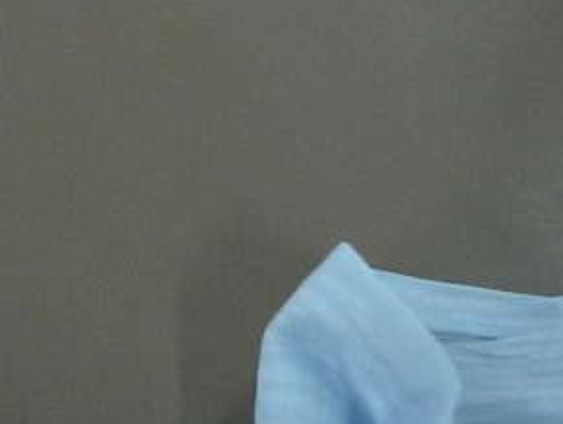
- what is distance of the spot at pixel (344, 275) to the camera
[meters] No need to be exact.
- It's about 0.20 m away.
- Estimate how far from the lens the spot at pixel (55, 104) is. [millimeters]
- Approximately 247 mm.
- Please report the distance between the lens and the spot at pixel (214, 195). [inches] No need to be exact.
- Roughly 9 in.
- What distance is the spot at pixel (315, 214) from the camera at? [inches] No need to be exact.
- Close to 9 in.
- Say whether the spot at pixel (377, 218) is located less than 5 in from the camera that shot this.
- No.
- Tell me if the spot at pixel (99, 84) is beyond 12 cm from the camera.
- Yes.
